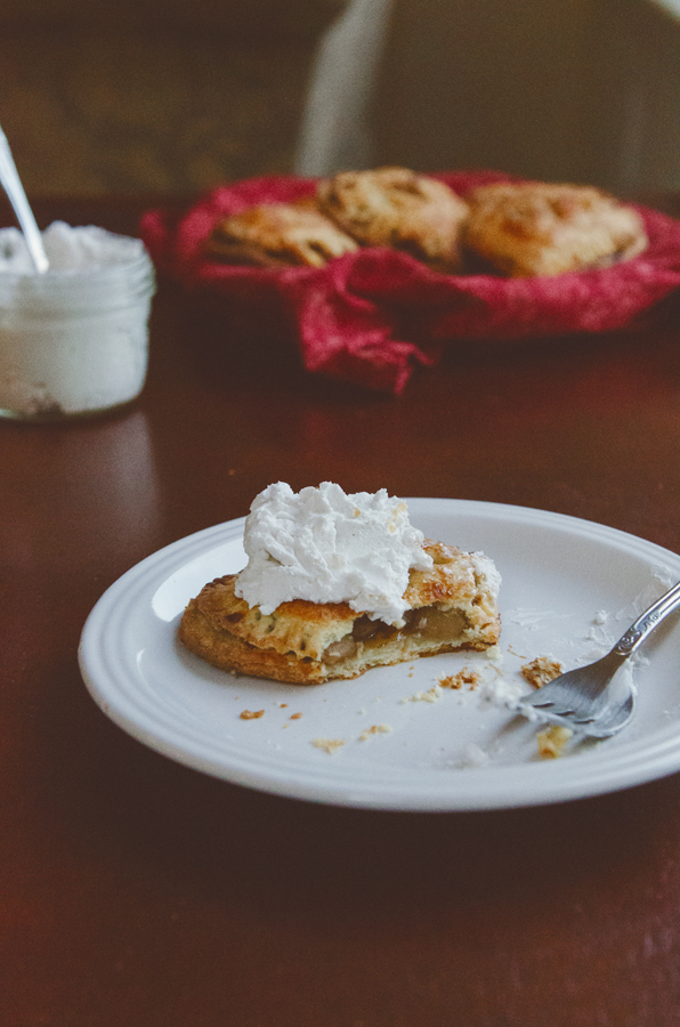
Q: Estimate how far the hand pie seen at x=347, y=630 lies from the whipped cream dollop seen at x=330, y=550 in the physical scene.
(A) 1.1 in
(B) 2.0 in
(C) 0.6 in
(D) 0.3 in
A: A
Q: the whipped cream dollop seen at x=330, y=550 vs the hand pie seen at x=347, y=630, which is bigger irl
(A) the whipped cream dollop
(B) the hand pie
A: B
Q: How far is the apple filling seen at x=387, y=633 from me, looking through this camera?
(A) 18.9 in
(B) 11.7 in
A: A
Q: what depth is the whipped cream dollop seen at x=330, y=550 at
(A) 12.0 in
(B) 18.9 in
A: B
